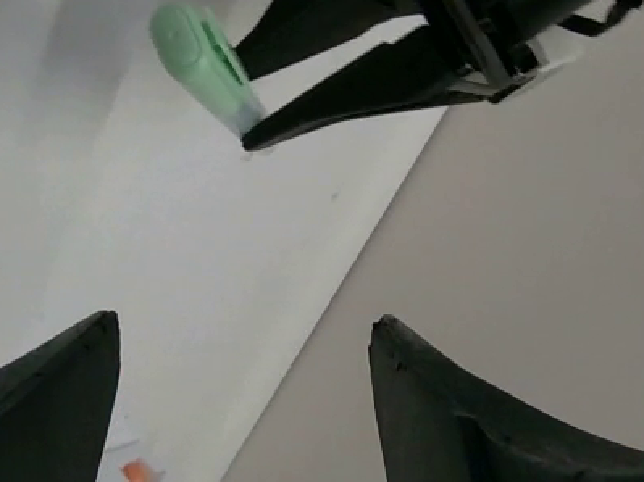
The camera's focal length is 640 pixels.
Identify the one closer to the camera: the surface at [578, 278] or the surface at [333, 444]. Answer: the surface at [578, 278]
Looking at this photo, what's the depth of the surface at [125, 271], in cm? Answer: 42 centimetres
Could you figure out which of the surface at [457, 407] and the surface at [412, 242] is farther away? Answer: the surface at [412, 242]
